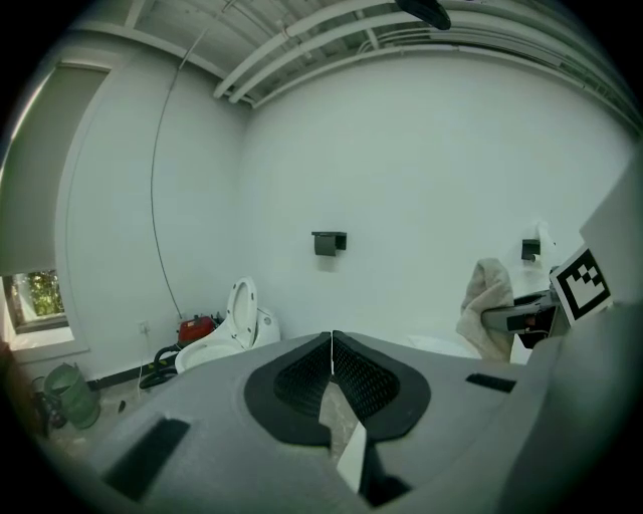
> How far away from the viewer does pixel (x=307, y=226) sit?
0.97 m
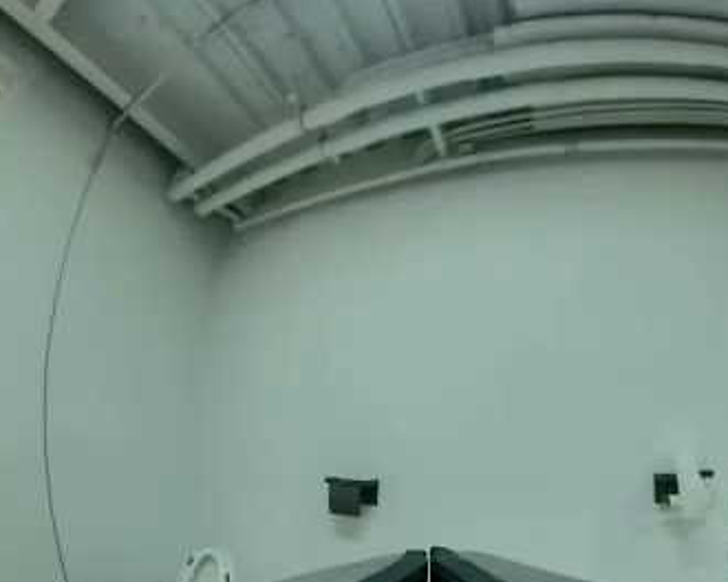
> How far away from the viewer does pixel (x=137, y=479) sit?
1.29 m
